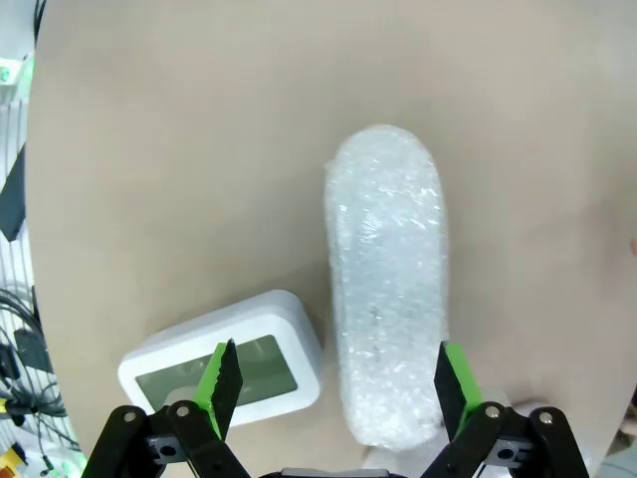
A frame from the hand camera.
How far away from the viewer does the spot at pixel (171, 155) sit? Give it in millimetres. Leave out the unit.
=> 232
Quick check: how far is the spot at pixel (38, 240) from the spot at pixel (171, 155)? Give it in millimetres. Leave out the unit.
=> 156
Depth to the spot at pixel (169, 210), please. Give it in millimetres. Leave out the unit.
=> 239
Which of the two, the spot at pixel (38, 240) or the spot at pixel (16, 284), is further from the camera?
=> spot at pixel (16, 284)
